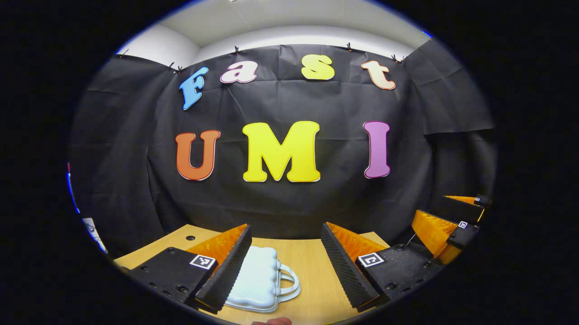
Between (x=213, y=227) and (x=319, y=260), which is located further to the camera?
(x=213, y=227)

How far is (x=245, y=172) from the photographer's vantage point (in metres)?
0.60

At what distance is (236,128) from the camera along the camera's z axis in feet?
2.01

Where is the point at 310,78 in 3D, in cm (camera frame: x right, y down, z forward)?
(10.6, -49.2, 60.1)

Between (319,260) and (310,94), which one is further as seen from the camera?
(310,94)

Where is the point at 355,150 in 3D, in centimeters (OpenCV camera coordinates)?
(29.0, -6.8, 57.5)

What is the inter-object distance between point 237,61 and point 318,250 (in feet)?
4.05

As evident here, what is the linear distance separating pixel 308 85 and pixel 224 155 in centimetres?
55.4

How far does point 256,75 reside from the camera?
2.018 ft

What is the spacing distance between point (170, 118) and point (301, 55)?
2.972ft

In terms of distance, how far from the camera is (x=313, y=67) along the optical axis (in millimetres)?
598

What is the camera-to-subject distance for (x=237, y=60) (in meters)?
0.62

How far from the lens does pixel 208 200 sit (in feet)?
2.04

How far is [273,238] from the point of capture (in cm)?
61.1

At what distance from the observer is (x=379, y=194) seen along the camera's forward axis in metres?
0.57

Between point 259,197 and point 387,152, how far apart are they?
2.093ft

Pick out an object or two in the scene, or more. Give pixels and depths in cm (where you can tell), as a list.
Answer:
- small white suitcase [258, 280]
- wooden table [312, 257]: 45.7 cm
